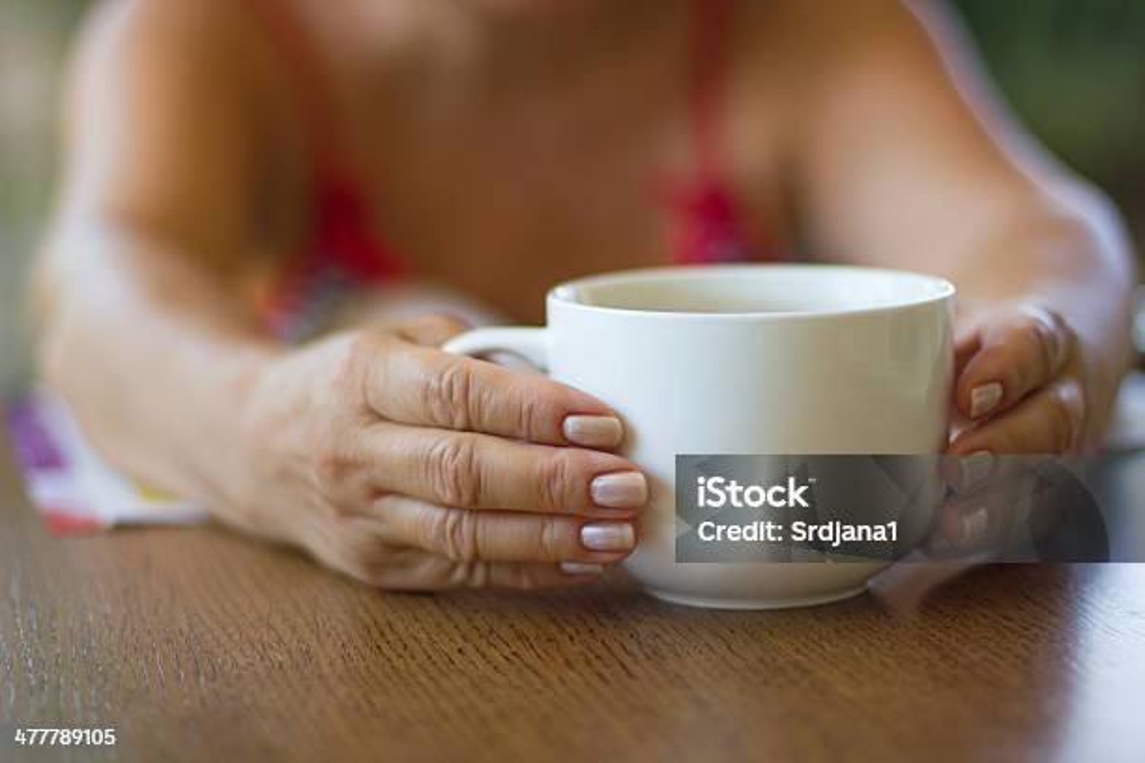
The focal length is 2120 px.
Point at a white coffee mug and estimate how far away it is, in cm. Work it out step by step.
Pixel: (749, 389)
Endpoints: (446, 348), (947, 389)
Size in the image = sqrt((947 - 446)^2 + (389 - 348)^2) = 503 px
Real size ≈ 14.0 cm
Distance from the camera = focal length * real size / size in the image = 2120 * 14.0 / 503 = 59.0 cm
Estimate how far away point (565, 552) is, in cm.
61.0
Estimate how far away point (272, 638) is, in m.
0.611
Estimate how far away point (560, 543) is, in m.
0.609
